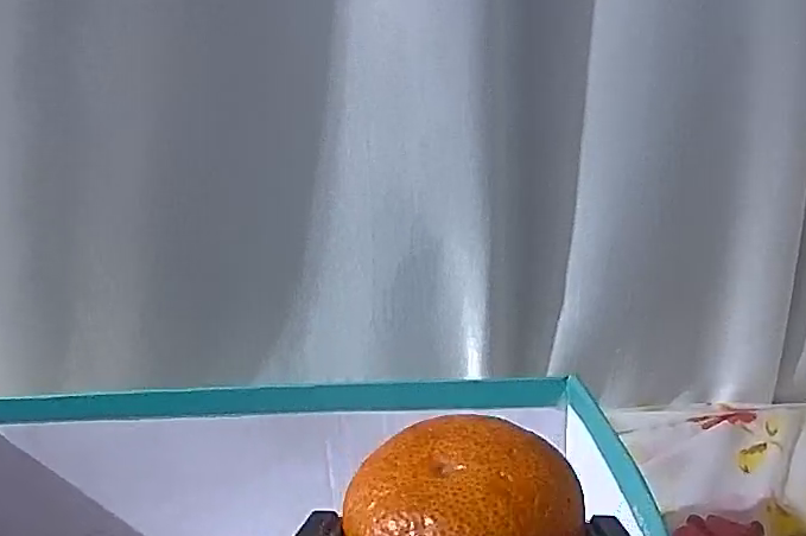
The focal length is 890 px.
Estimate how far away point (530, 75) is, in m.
0.450
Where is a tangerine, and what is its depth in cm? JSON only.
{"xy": [465, 528], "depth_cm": 12.0}
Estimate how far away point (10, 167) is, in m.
0.413
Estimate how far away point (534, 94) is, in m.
0.455
